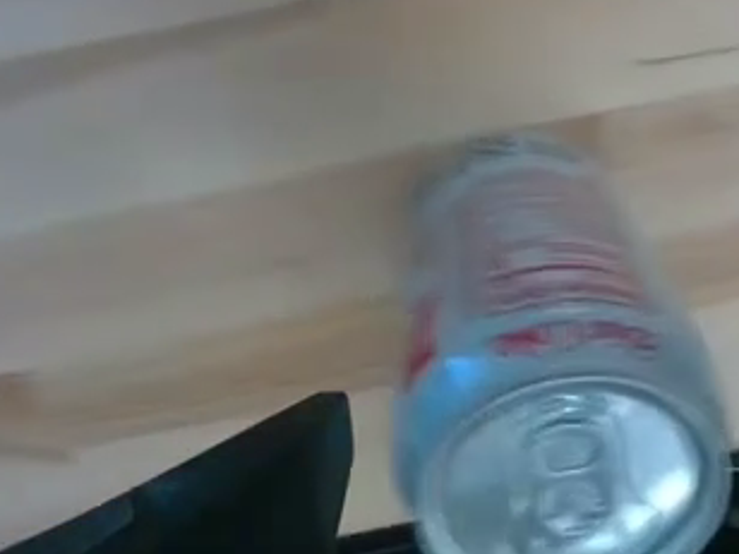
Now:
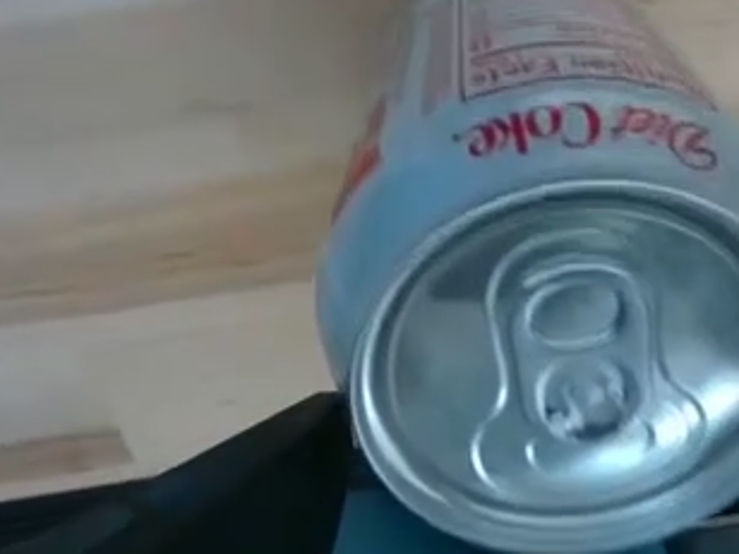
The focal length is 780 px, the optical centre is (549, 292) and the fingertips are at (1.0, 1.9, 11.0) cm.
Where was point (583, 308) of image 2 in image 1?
[573, 450]
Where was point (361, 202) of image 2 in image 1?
[425, 383]
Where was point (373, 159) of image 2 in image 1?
[430, 350]
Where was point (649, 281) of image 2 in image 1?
[616, 431]
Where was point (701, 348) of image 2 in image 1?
[653, 470]
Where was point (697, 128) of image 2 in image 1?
[642, 332]
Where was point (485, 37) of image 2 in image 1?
[498, 257]
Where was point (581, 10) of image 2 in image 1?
[563, 227]
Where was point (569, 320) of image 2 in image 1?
[564, 458]
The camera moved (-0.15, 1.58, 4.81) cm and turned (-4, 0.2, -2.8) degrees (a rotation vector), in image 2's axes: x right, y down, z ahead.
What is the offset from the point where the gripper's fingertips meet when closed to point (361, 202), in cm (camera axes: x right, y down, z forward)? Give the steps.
In image 1: (425, 383)
Lens distortion: small
With the camera's turn undone = (425, 383) rotated by (4, -0.2, 2.8) degrees = (420, 322)
Parallax in y = 322 - 202 = 120 px
Pixels from centre = 322 - 292 = 30 px
Depth = (focal length · move down - pixels from centre · move ahead) / parallax = (780 · 1.58 - 30 · 4.81) / 120 = (1232.4 - 144.3) / 120 = 1088.1 / 120 = 9.1 cm
Right of the camera = (x - centre x) · depth / focal length = (361 - 549) · 9.1 / 780 = -2.2 cm
Down from the camera = (y - centre y) · depth / focal length = (202 - 292) · 9.1 / 780 = -1.1 cm
Offset = (right, down, depth) - fingertips = (-2.2, -1.1, 9.1) - (1.0, 1.9, 11.0) = (-3.2, -3.0, -1.9) cm
Would the fingertips close on that exact spot? no
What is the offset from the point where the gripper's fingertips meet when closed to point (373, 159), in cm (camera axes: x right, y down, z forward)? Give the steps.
In image 1: (430, 350)
Lens distortion: small
With the camera's turn undone = (430, 350) rotated by (4, -0.2, 2.8) degrees = (426, 290)
Parallax in y = 290 - 159 = 131 px
Pixels from centre = 290 - 292 = -2 px
Depth = (focal length · move down - pixels from centre · move ahead) / parallax = (780 · 1.58 - (-2) · 4.81) / 131 = (1232.4 - (-9.62)) / 131 = 1242.02 / 131 = 9.5 cm
Right of the camera = (x - centre x) · depth / focal length = (373 - 549) · 9.5 / 780 = -2.1 cm
Down from the camera = (y - centre y) · depth / focal length = (159 - 292) · 9.5 / 780 = -1.6 cm
Offset = (right, down, depth) - fingertips = (-2.1, -1.6, 9.5) - (1.0, 1.9, 11.0) = (-3.1, -3.5, -1.5) cm
Would the fingertips close on that exact spot? no
